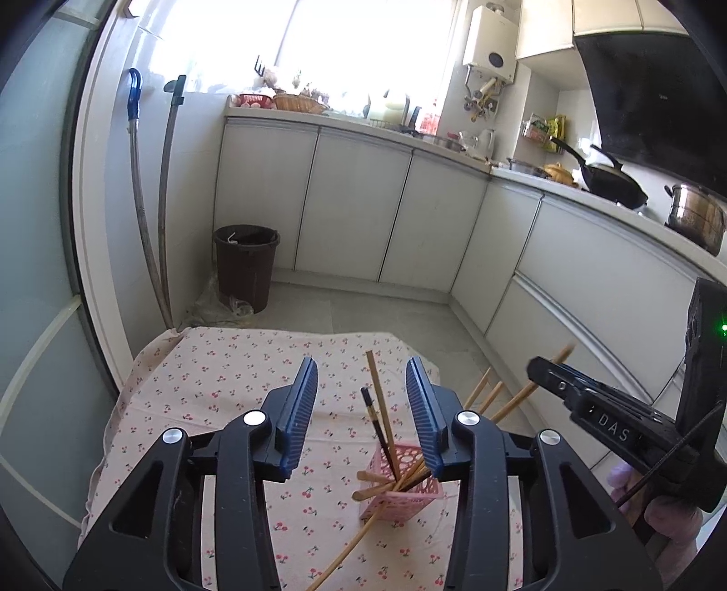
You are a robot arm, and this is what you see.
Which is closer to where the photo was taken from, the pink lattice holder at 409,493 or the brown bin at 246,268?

The pink lattice holder.

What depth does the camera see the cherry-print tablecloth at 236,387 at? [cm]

Close to 42.2 cm.

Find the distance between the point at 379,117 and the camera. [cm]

The point at 379,117 sits about 133.9 cm away.

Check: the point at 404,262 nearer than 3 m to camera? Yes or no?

Yes.

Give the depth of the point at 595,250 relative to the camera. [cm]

It's 61.5 cm away.

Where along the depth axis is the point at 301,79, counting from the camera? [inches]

That's 50.3 in.

